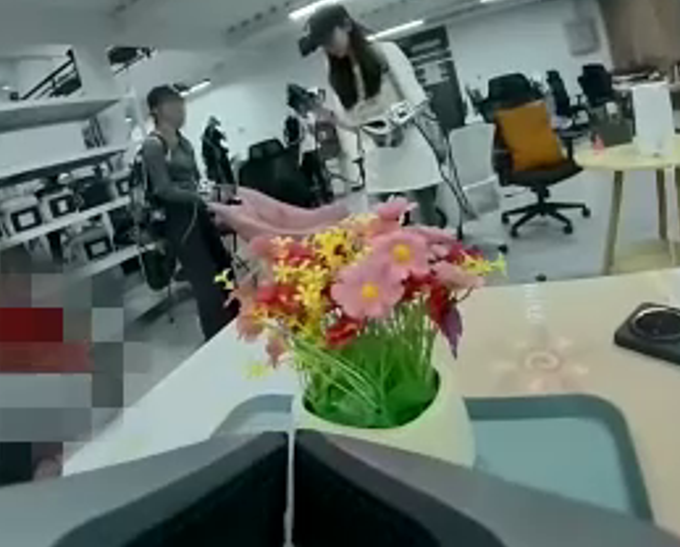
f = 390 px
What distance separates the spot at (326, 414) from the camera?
Estimated at 25.4 cm.

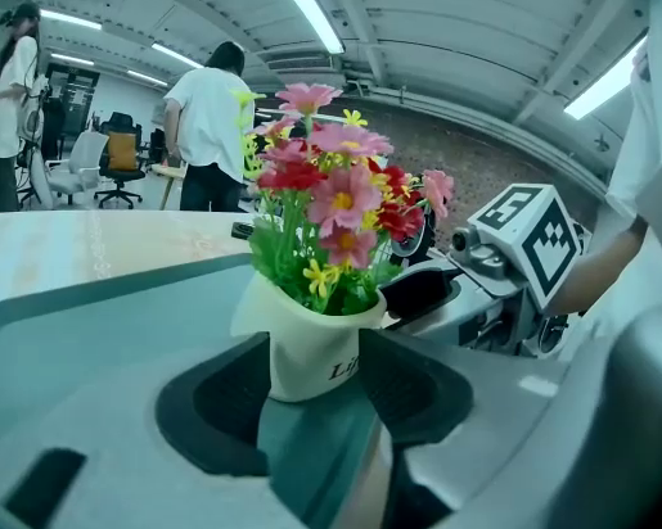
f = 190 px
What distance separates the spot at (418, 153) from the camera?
Estimated at 247.0 cm.

